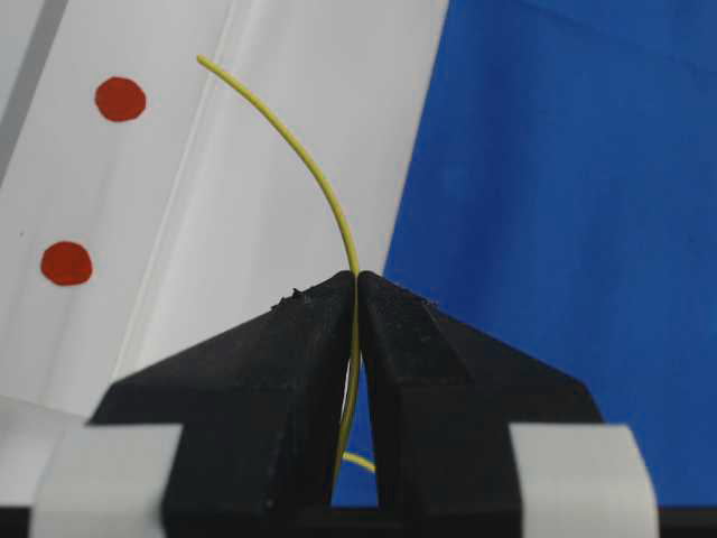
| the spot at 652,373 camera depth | 30.6 cm |
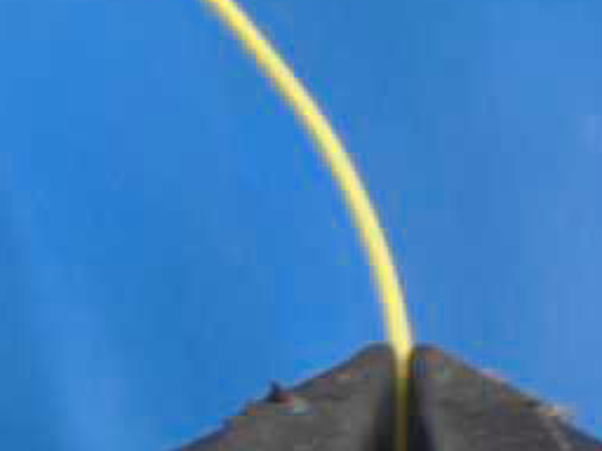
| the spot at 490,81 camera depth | 24.1 cm |
